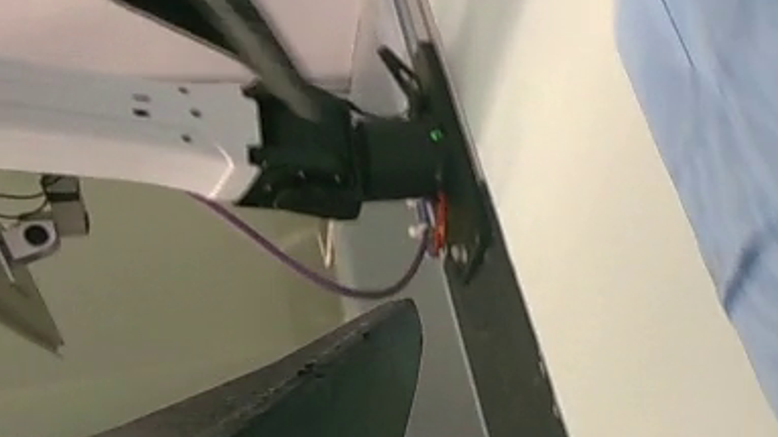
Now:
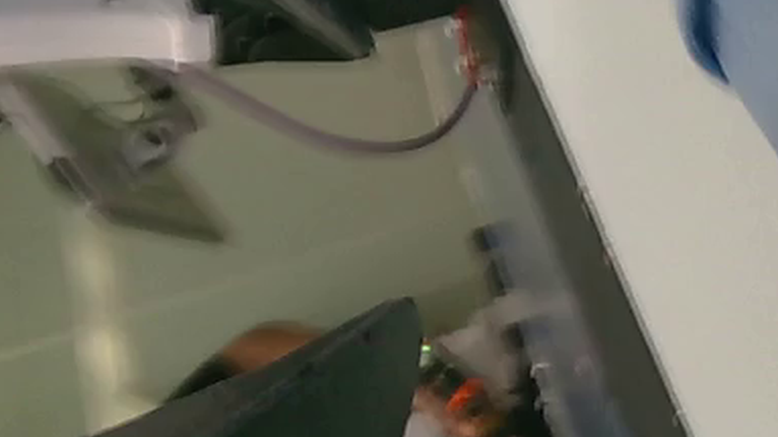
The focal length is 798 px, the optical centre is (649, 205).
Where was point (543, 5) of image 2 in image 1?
[545, 218]
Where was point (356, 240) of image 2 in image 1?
[173, 369]
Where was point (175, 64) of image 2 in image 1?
[209, 199]
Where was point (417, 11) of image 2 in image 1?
[409, 192]
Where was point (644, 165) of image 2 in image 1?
[624, 346]
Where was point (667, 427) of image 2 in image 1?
out of view
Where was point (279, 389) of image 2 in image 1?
on the gripper
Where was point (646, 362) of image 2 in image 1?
out of view
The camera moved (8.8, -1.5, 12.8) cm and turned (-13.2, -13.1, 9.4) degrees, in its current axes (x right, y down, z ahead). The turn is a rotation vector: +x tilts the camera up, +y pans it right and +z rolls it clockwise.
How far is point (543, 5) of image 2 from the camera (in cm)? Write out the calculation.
Same point in image 1: (545, 218)
Lens distortion: small
Corrected for the turn = (545, 218) rotated by (13.2, 13.1, -9.4) degrees = (716, 34)
Shift in x = 716 − 543 = 173 px
Pixels from centre = 716 − 649 = 67 px
Depth = (focal length × move right − pixels from centre × move ahead) / shift = (798 × 8.8 − 67 × 12.8) / 173 = (7022.4 − 857.6) / 173 = 6164.8 / 173 = 35.6 cm
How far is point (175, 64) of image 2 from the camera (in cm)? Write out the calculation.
Same point in image 1: (209, 199)
Lens distortion: small
Corrected for the turn = (209, 199) rotated by (13.2, 13.1, -9.4) degrees = (408, 74)
Shift in x = 408 − 175 = 233 px
Pixels from centre = 408 − 649 = -241 px
Depth = (focal length × move right − pixels from centre × move ahead) / shift = (798 × 8.8 − (-241) × 12.8) / 233 = (7022.4 − (-3084.8)) / 233 = 10107.2 / 233 = 43.4 cm
